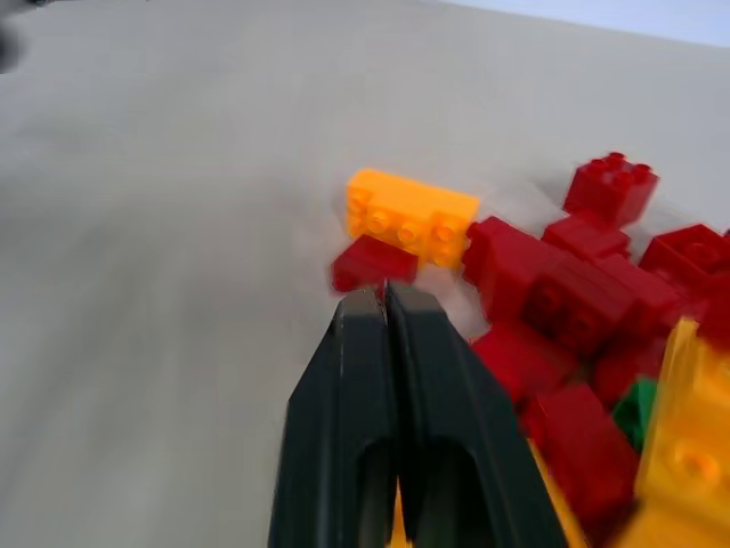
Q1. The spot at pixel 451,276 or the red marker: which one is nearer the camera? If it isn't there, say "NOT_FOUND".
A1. NOT_FOUND

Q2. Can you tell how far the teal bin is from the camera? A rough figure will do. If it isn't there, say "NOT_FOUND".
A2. NOT_FOUND

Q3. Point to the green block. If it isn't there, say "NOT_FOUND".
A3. 634,408

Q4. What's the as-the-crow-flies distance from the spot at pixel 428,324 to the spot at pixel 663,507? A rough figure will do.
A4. 7 cm

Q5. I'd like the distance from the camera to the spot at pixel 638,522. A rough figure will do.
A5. 10 cm

